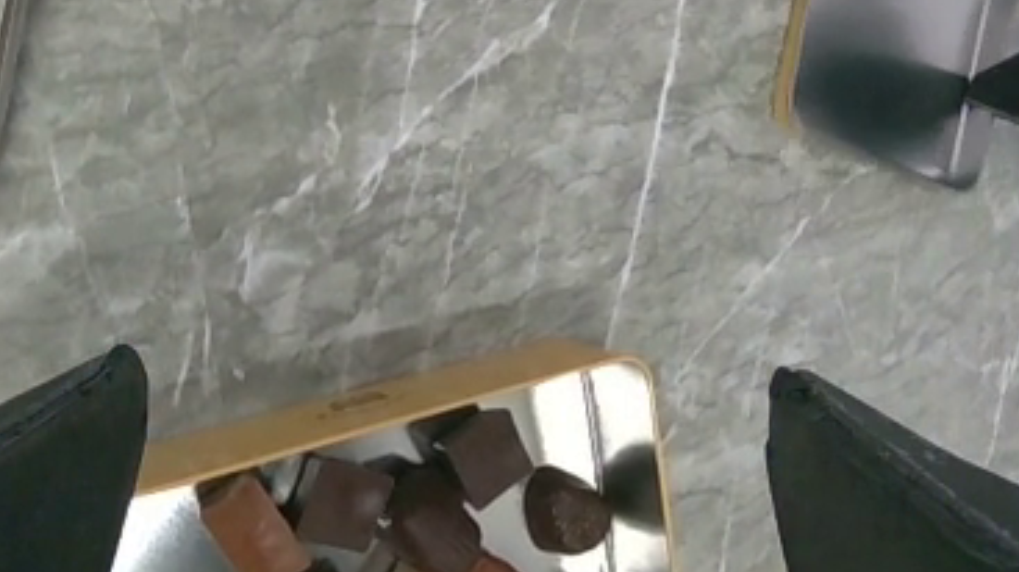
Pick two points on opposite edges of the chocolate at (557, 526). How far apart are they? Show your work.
True size ≈ 2.9 cm
Endpoints: (546, 551), (580, 481)
Apparent size = √((580 - 546)² + (551 - 481)²) = 78 px
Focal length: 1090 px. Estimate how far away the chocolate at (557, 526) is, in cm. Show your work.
Depth = focal length · true size / apparent size = 1090 · 2.9 / 78 = 40.5 cm
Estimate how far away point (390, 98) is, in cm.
37.5
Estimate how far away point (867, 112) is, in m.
0.47
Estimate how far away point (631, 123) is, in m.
0.42
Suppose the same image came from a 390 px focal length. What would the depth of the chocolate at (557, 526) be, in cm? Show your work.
Depth = focal length · true size / apparent size = 390 · 2.9 / 78 = 14.5 cm
